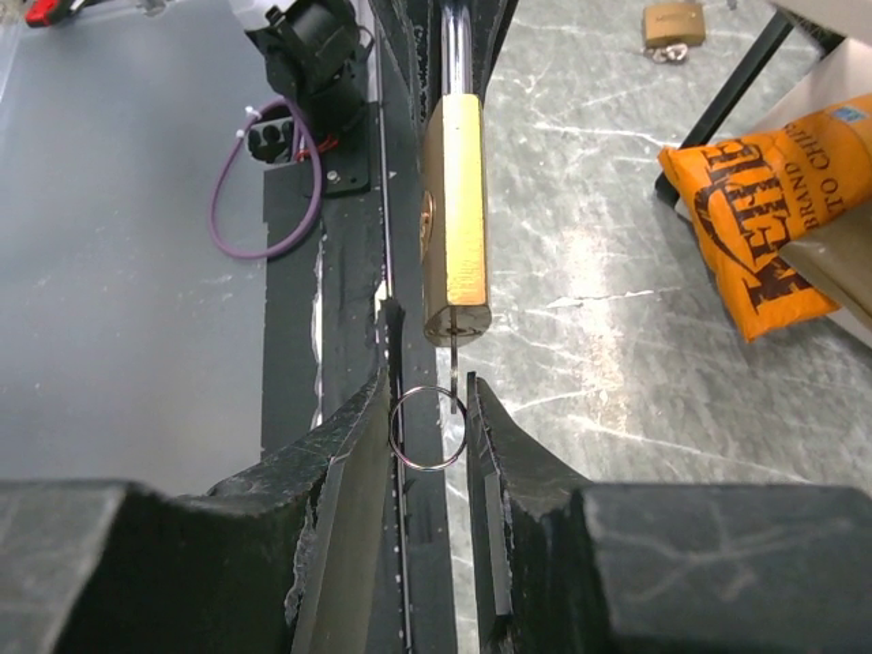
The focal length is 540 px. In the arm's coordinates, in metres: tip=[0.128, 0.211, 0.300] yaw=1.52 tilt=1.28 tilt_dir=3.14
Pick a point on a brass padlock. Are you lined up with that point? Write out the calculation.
Brass padlock: pixel (455, 196)
Going straight down, the gripper lands at: (501, 492)
Offset right in the image ≈ 0.015 m (measured in the arm's xy plane; from this camera angle, the point appears left of the landing spot)
Offset up in the image ≈ 0.031 m
Image right, in the arm's axes = (cos(yaw), sin(yaw)) = (cos(1.52), sin(1.52)) = (0.051, 0.999)
Image up, in the arm's axes = (-sin(yaw), cos(yaw)) = (-0.999, 0.051)
Move = offset right * image right + offset up * image up = 0.015 * (0.051, 0.999) + 0.031 * (-0.999, 0.051) = (-0.030, 0.017) m
Goal = tip + move = (0.128, 0.211) + (-0.030, 0.017) = (0.098, 0.228) m
Length of the move = sqrt((-0.030)^2 + 0.017^2) = 0.034 m
Lined up (within 0.02 m)? 0.034 >= 0.02, so no
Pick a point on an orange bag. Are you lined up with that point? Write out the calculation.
Orange bag: pixel (755, 191)
Going straight down, the gripper lands at: (501, 492)
Offset right in the image ≈ 0.203 m
Offset up in the image ≈ 0.207 m
Image right, in the arm's axes = (cos(yaw), sin(yaw)) = (cos(1.52), sin(1.52)) = (0.051, 0.999)
Image up, in the arm's axes = (-sin(yaw), cos(yaw)) = (-0.999, 0.051)
Move = offset right * image right + offset up * image up = 0.203 * (0.051, 0.999) + 0.207 * (-0.999, 0.051) = (-0.196, 0.213) m
Goal = tip + move = (0.128, 0.211) + (-0.196, 0.213) = (-0.068, 0.424) m
Length of the move = sqrt((-0.196)^2 + 0.213^2) = 0.289 m
Lined up (within 0.02 m)? 0.289 >= 0.02, so no
